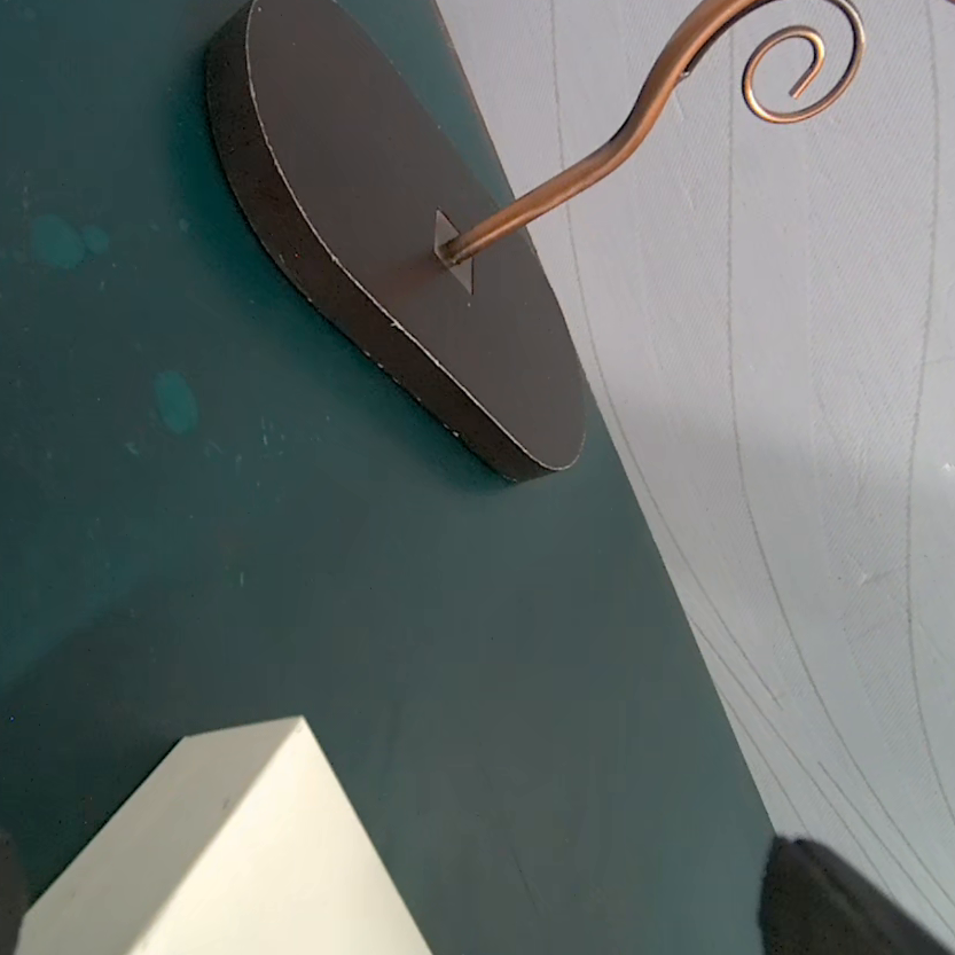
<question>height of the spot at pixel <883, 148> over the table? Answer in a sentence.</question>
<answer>Measured up from the table, the spot at pixel <883, 148> is at 16.7 centimeters.</answer>
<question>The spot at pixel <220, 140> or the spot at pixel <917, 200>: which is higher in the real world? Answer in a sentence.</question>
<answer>Of the spot at pixel <220, 140> and the spot at pixel <917, 200>, the spot at pixel <917, 200> is higher.</answer>
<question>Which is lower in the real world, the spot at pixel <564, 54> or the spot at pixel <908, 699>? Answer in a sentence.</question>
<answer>The one that's lower is the spot at pixel <564, 54>.</answer>
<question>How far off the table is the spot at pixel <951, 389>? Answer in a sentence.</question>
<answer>The spot at pixel <951, 389> is 16.1 centimeters above the table.</answer>
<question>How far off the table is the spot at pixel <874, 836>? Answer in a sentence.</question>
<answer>Relative to the table, the height of the spot at pixel <874, 836> is 4.6 centimeters.</answer>
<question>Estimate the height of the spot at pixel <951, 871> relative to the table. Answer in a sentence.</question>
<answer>The spot at pixel <951, 871> is 8.2 centimeters above the table.</answer>
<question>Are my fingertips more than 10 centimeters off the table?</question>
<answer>No.</answer>
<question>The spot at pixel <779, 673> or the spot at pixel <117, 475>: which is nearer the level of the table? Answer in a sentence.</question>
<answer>Of the spot at pixel <779, 673> and the spot at pixel <117, 475>, the spot at pixel <117, 475> is lower.</answer>
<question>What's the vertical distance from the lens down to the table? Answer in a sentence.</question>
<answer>The lens's height over the table is 13.8 centimeters.</answer>
